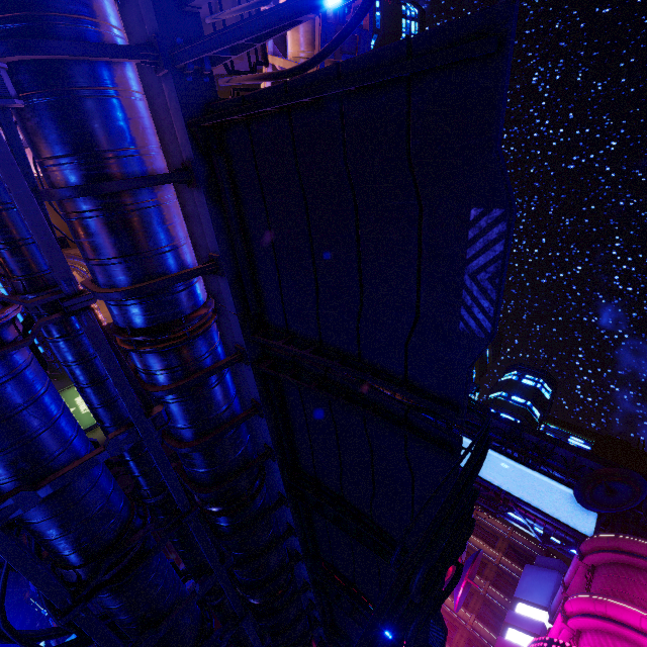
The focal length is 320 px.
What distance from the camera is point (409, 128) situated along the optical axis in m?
3.16

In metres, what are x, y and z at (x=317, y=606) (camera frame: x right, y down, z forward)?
(-0.21, 10.72, 12.27)

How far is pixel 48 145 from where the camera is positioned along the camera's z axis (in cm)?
432

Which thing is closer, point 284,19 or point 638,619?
point 284,19

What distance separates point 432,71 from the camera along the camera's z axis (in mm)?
2791

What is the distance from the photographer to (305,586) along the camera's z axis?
11523 mm

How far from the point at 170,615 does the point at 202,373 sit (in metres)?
5.88

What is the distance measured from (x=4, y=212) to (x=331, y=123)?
4631mm

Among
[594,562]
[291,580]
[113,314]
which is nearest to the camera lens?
[113,314]

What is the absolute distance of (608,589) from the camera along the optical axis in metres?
20.4

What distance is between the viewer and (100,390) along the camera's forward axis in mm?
5945

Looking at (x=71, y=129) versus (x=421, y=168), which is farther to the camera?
(x=71, y=129)

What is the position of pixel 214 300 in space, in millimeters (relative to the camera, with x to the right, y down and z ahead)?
(-2333, -488, 6945)

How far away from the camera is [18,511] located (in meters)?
4.68

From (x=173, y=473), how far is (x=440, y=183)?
6.74m

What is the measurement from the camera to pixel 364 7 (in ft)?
10.1

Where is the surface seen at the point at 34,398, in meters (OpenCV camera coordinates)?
(-4.28, 1.12, 4.80)

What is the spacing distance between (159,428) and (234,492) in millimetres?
3196

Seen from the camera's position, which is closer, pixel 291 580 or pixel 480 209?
pixel 480 209

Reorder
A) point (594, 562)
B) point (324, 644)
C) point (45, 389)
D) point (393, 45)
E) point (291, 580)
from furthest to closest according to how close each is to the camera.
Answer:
point (594, 562)
point (324, 644)
point (291, 580)
point (45, 389)
point (393, 45)

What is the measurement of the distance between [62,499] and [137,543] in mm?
1948

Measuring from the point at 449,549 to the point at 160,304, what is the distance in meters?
5.72

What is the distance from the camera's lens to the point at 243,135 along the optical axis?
15.6 feet
